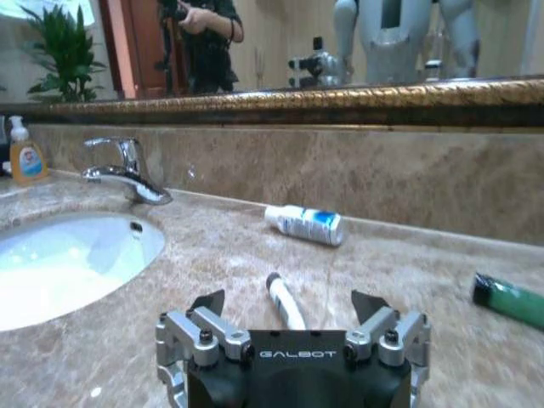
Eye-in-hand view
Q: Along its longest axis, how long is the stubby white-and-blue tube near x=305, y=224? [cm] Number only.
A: 14.2
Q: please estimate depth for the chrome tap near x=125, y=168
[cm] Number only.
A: 63.5
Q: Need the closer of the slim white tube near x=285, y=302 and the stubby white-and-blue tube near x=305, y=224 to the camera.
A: slim white tube
